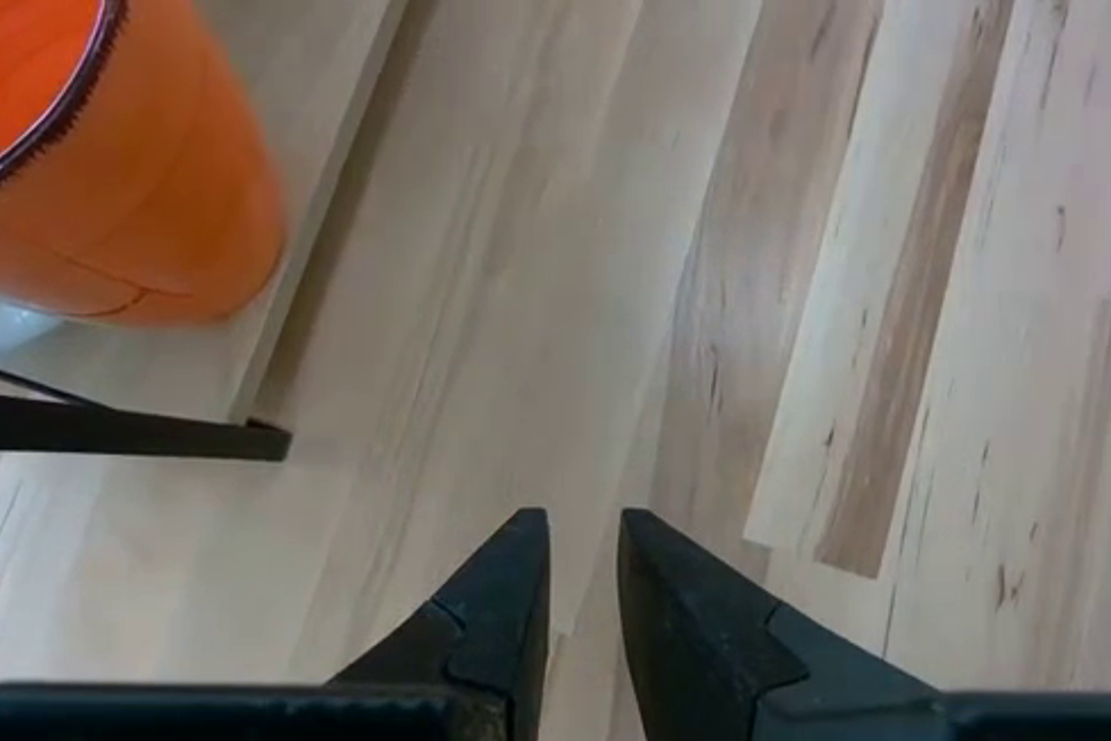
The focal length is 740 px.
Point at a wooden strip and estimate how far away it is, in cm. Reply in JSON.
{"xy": [875, 296], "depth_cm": 25.2}
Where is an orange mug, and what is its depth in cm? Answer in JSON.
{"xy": [32, 151], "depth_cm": 12.4}
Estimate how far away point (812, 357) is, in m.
0.250
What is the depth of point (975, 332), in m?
0.246
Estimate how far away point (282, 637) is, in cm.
24.9
